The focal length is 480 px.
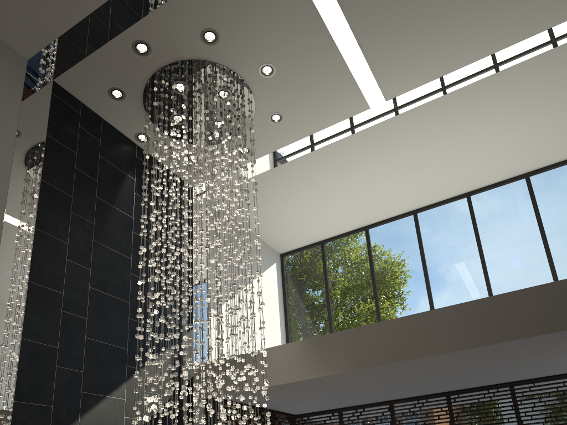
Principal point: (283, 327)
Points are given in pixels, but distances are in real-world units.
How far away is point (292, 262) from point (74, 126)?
4.66 m

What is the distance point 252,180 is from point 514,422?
4724mm

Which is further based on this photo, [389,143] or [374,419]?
[374,419]

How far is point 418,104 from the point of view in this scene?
5.87m

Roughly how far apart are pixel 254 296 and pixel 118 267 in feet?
9.67

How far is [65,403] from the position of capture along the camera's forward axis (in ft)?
14.6

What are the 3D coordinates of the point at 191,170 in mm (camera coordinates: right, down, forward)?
(-1304, -2221, 6752)

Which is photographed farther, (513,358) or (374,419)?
(374,419)

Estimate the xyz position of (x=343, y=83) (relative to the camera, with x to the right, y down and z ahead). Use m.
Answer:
(0.68, -2.80, 5.49)

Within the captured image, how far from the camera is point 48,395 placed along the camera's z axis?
432 centimetres

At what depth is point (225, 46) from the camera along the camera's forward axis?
16.2ft

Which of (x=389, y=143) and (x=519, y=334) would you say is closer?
(x=519, y=334)

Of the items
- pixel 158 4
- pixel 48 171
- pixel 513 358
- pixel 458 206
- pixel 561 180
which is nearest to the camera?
pixel 158 4

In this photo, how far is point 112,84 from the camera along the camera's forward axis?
5.30 m

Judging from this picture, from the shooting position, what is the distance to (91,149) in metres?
5.47

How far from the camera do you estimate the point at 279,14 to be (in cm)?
465

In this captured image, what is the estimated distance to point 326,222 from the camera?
27.2 feet

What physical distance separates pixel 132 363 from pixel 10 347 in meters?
1.38

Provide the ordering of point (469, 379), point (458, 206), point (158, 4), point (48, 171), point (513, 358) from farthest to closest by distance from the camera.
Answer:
point (458, 206) → point (469, 379) → point (513, 358) → point (48, 171) → point (158, 4)

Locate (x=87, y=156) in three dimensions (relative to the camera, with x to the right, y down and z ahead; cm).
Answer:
(-221, -193, 538)

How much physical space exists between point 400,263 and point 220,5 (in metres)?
4.74

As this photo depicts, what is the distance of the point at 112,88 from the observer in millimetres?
5347

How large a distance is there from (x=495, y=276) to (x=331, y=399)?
3.08 m
